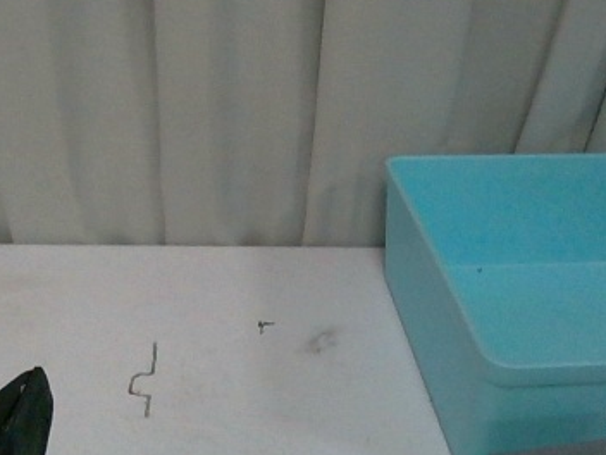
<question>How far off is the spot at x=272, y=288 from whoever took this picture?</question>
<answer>55.4 cm</answer>
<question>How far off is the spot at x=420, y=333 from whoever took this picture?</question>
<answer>47.2 cm</answer>
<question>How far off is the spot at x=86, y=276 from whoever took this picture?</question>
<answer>55.4 cm</answer>
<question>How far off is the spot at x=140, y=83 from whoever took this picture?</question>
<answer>50.9 cm</answer>
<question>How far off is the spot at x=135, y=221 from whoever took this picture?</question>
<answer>58.3 cm</answer>
